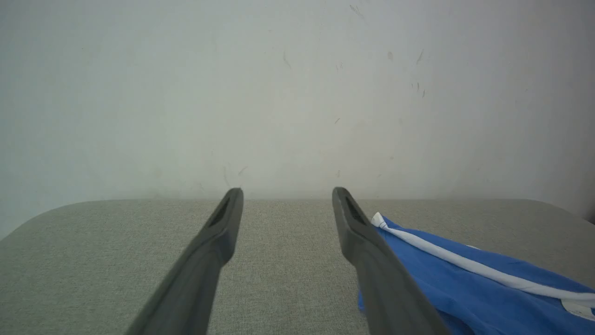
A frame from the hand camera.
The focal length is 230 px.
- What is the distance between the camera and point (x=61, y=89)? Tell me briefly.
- Approximately 39.8cm.
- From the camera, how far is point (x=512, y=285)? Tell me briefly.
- I'd say 23.3cm.
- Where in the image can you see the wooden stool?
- I don't see the wooden stool anywhere in the frame.
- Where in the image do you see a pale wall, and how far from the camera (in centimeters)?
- (x=297, y=93), 44.9cm
